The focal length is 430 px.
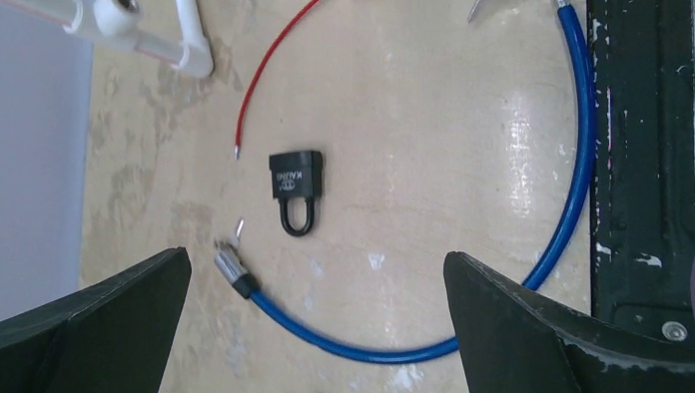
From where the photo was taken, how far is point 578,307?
0.329m

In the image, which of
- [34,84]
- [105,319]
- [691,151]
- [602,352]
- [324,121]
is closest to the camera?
[602,352]

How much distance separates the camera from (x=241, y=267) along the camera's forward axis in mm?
481

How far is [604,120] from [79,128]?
2.465 ft

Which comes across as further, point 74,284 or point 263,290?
point 74,284

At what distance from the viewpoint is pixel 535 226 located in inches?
13.69

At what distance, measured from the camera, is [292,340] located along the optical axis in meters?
0.457

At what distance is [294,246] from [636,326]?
30.8 centimetres

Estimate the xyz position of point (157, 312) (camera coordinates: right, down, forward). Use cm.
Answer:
(-5.4, 3.3, 12.1)

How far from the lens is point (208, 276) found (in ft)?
1.726

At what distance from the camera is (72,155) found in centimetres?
69.8

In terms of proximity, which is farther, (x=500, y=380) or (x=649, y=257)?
(x=649, y=257)

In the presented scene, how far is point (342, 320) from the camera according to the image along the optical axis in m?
0.429

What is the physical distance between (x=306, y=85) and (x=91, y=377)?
41.3 centimetres

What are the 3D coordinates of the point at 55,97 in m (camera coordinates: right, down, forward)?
(-0.472, -0.160, 0.674)

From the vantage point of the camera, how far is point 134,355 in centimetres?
10.7

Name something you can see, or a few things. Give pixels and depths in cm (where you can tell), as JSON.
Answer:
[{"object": "blue cable", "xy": [586, 149]}, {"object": "padlock", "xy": [296, 189], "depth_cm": 43.6}, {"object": "thin red cable", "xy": [278, 39]}]

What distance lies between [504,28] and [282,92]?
9.51 inches
